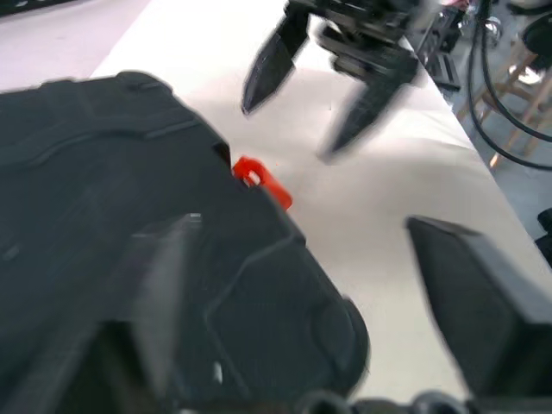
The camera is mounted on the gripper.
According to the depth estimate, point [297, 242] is 15.9 cm from the camera.
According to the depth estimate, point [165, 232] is 8.7 cm from the camera.
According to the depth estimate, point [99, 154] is 17.3 cm from the camera.
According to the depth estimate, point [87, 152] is 17.4 cm from the camera.
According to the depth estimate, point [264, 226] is 15.9 cm from the camera.
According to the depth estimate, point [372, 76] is 18.8 cm from the camera.
